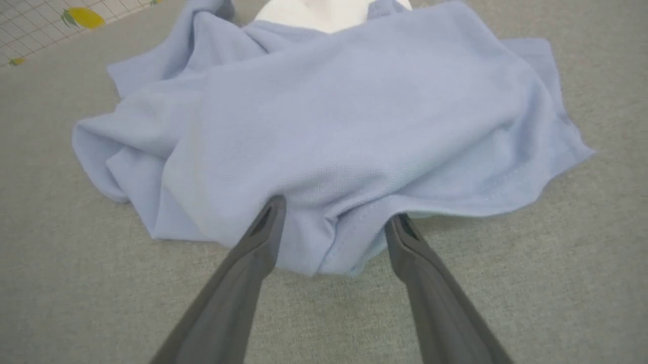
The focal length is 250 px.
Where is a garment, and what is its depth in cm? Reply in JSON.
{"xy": [343, 132], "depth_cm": 12.0}
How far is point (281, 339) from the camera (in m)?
0.129
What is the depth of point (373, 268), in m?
0.130
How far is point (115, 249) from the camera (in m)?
0.162
